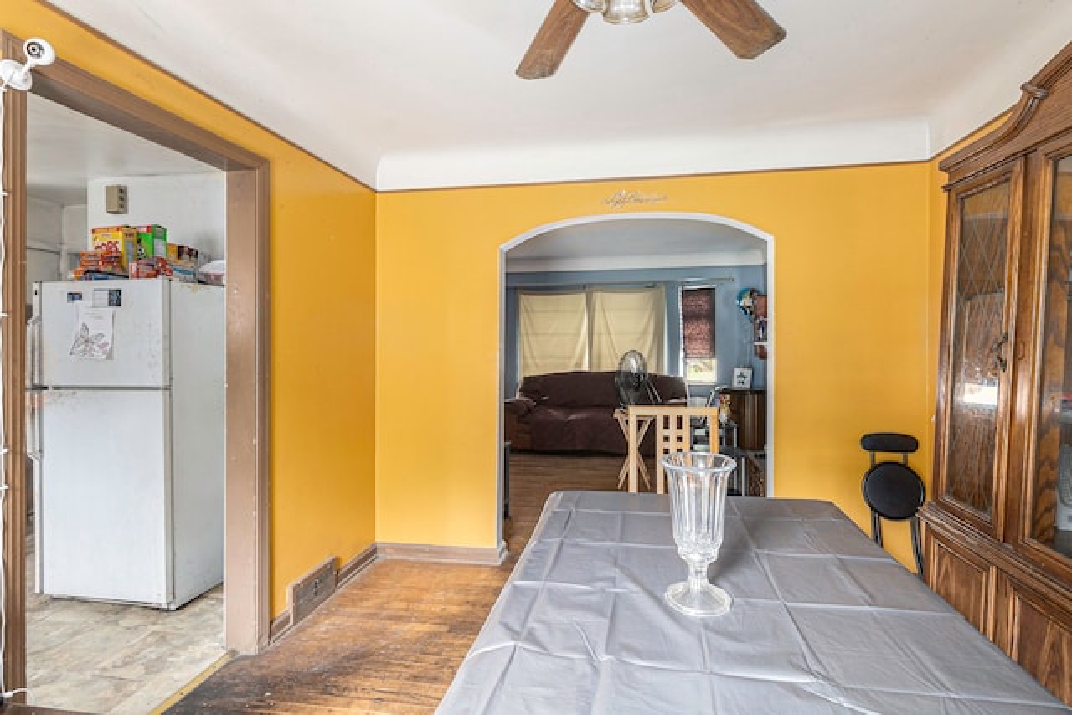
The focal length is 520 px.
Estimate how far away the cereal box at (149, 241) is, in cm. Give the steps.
Opposite edges: (151, 224), (151, 257)
Actual size ≈ 16.5 cm
Size in the image = 257 - 224 = 33 px
Depth = focal length × actual size / size in the image = 520 × 16.5 / 33 = 260.0 cm
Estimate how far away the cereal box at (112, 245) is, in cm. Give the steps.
Opposite edges: (91, 247), (137, 247)
Actual size ≈ 22.9 cm
Size in the image = 137 - 91 = 46 px
Depth = focal length × actual size / size in the image = 520 × 22.9 / 46 = 258.9 cm
